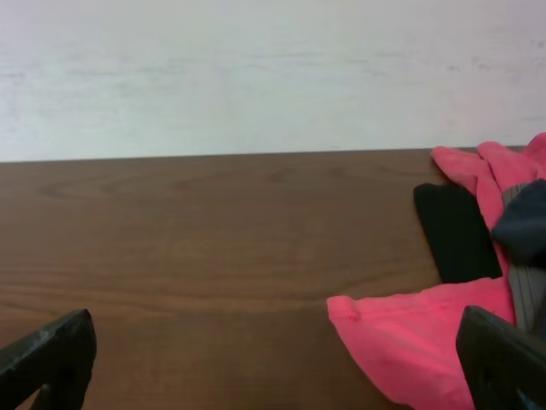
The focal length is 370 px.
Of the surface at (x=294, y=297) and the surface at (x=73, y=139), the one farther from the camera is the surface at (x=73, y=139).
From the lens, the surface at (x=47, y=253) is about 400 mm away.
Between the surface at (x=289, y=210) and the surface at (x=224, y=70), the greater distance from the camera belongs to the surface at (x=224, y=70).
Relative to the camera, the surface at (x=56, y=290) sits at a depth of 350 mm.
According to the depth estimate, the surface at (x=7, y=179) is 562 mm from the camera.
